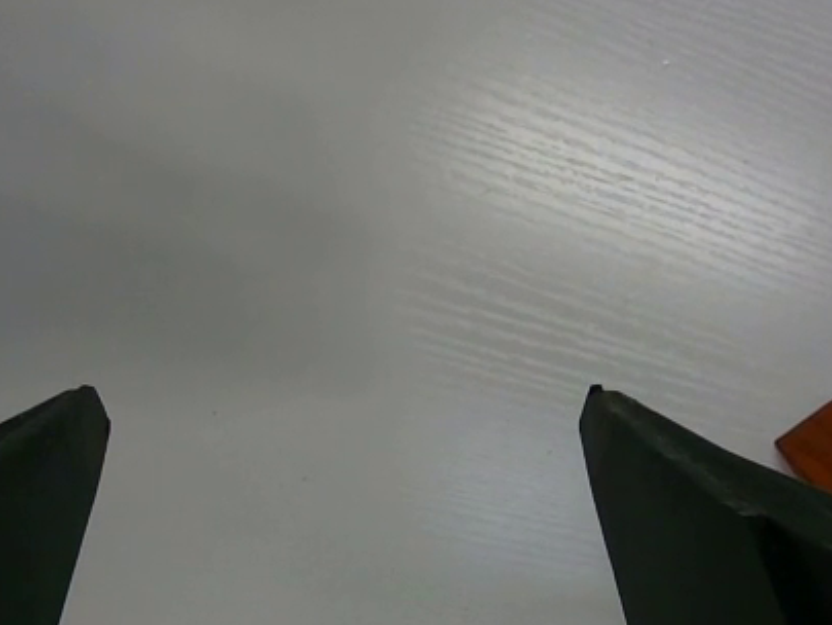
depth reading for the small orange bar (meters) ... 0.296
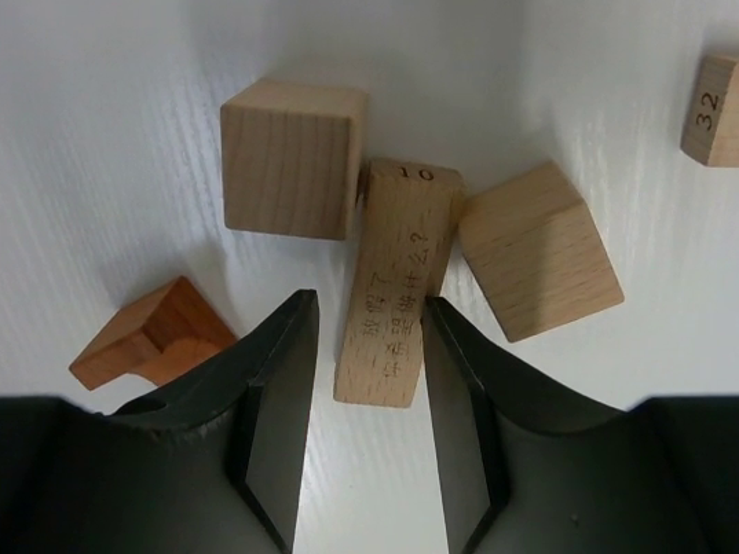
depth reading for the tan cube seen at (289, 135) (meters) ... 0.118
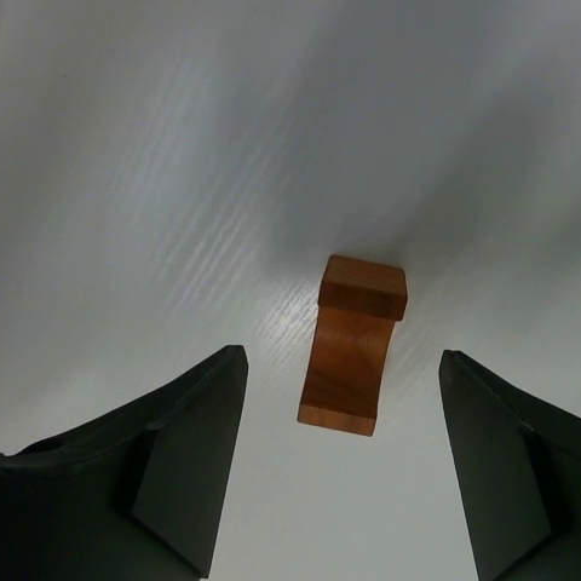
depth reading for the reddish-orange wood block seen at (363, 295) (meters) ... 0.160
